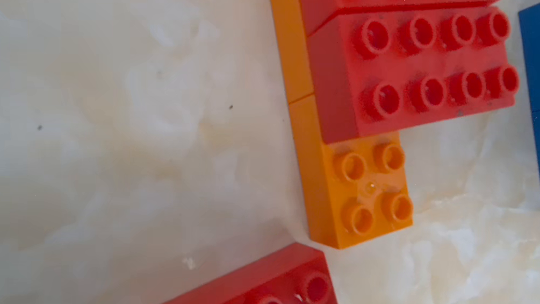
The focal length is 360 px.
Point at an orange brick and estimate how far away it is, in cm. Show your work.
Location: (359, 205)
Edge pixels: (301, 175), (404, 159)
Size in the image = sqrt((404 - 301)^2 + (175 - 159)^2) = 104 px
True size: about 3.5 cm
Distance from the camera = focal length * true size / size in the image = 360 * 3.5 / 104 = 12.1 cm
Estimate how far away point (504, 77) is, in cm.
11.6
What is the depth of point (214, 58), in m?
0.12
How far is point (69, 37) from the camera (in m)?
0.11
